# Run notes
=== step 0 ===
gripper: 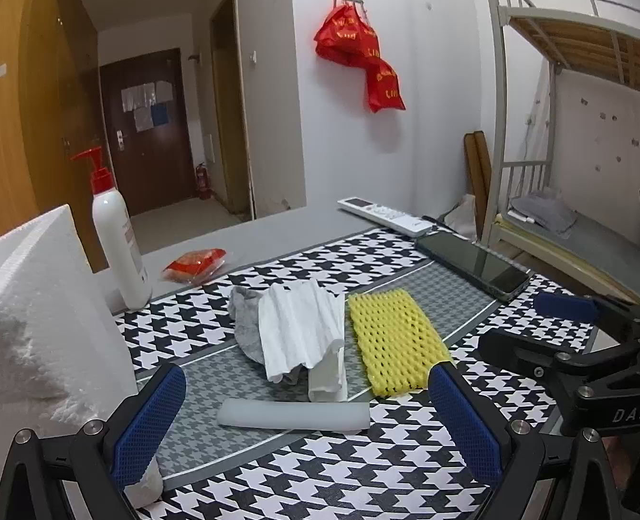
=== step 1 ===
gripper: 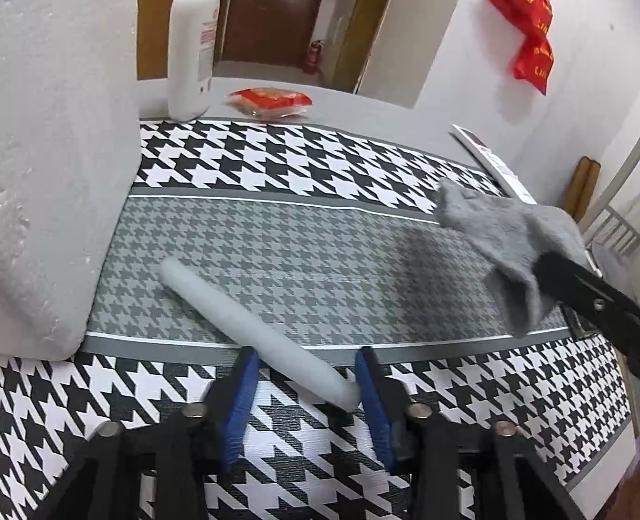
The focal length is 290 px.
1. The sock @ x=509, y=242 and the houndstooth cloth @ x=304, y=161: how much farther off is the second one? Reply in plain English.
Around 0.4 ft deeper.
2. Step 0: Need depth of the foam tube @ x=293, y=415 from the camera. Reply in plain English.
The camera is 0.6 ft from the foam tube @ x=293, y=415.
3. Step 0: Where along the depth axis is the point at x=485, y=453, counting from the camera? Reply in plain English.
I'd estimate 0.2 ft.
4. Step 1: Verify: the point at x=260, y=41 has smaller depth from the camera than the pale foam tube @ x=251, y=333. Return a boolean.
false
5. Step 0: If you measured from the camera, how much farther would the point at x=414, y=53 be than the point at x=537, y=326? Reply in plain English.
Roughly 3.7 ft.
